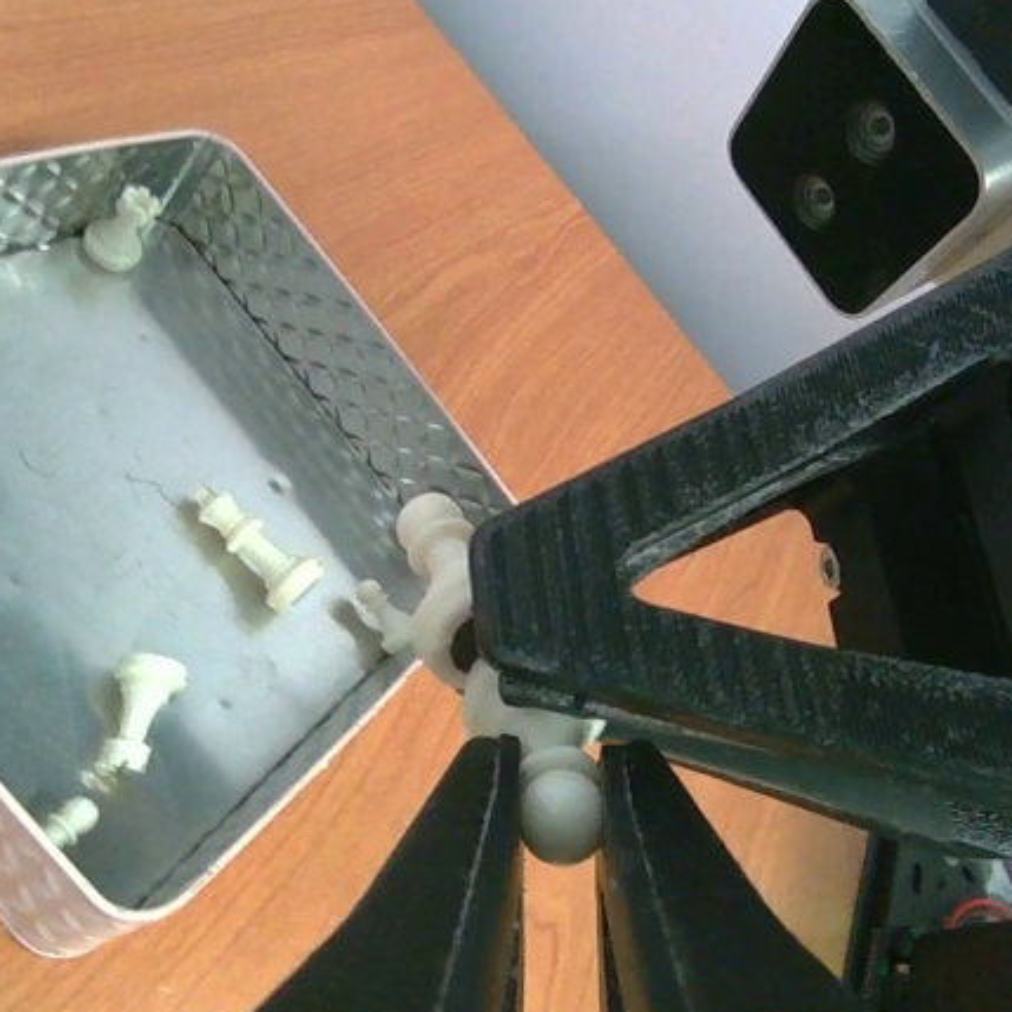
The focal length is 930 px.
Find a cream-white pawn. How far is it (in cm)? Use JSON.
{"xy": [286, 574], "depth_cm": 27.4}
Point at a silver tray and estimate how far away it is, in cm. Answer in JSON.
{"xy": [20, 414], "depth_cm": 25.8}
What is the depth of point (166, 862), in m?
0.23
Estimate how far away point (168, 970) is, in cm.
22.0
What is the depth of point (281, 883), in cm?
24.8
